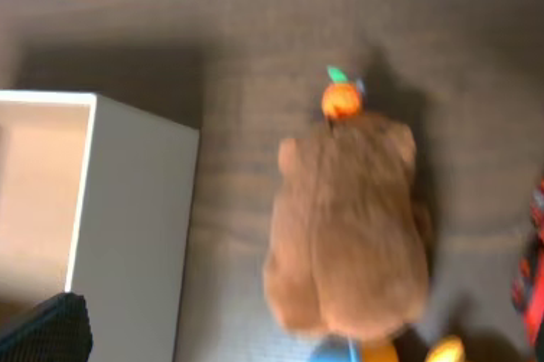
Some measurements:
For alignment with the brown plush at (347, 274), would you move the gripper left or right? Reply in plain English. With the gripper as reference, the brown plush sits to the right.
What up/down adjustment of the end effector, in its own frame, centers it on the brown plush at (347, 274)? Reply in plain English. The TCP, moving up or down in the gripper's frame to center on the brown plush at (347, 274), needs to go 5.8 cm down.
